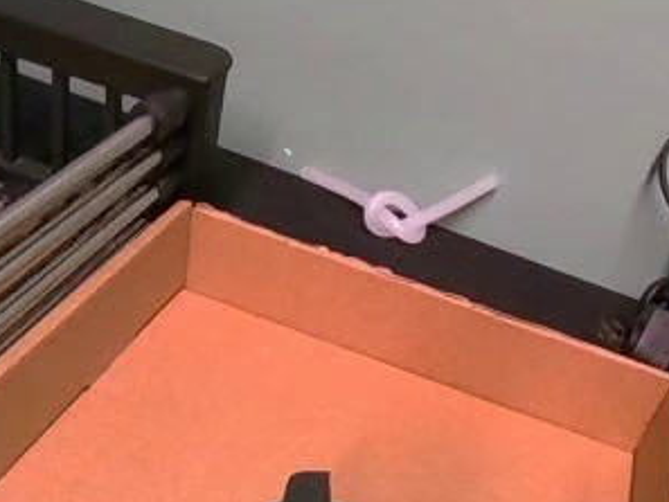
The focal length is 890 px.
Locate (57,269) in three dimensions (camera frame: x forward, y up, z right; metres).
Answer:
(0.294, -0.005, -0.085)

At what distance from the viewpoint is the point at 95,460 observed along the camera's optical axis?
29.5 cm

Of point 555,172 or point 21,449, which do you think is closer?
point 21,449

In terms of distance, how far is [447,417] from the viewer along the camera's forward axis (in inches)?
13.12

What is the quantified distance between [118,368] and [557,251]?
20.6 cm

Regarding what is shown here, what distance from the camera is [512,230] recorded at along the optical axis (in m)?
0.422

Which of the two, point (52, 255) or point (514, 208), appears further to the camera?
point (514, 208)

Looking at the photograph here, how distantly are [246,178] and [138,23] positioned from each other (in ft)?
0.359

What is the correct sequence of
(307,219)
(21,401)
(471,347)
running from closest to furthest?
(21,401) → (471,347) → (307,219)

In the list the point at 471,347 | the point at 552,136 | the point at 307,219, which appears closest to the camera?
the point at 471,347

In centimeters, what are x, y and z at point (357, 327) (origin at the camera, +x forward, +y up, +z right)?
(34.8, -3.0, 1.0)

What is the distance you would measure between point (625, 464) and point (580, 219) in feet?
0.411

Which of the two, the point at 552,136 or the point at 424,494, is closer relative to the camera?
the point at 424,494

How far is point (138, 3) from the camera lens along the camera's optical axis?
445 millimetres

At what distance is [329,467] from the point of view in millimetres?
304

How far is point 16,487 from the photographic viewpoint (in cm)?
28.2

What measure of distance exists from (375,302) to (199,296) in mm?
74

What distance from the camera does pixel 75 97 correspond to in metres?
0.392

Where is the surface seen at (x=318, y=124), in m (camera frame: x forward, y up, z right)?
(0.437, 0.061, -0.006)

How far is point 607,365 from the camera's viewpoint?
0.314 meters

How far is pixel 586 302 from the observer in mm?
404

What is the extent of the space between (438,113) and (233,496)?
0.199m

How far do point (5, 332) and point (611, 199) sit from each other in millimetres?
253
